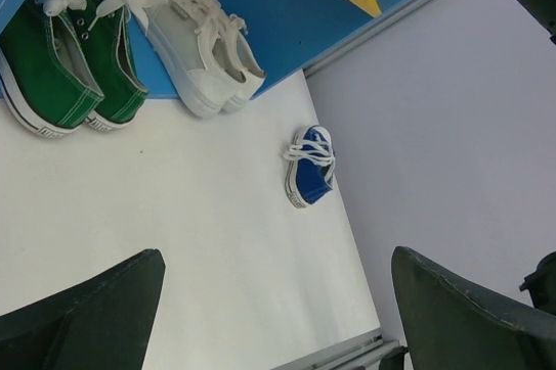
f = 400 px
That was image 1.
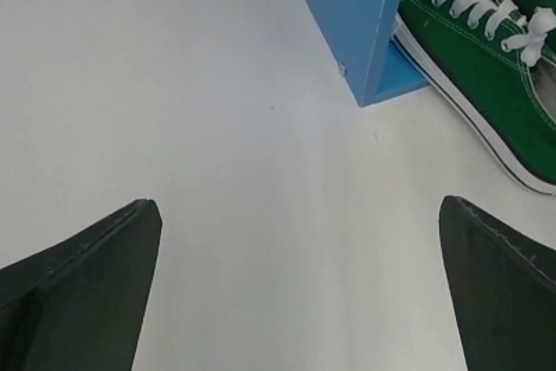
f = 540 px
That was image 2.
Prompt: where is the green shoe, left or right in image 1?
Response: left

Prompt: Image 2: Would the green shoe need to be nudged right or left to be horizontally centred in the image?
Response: left

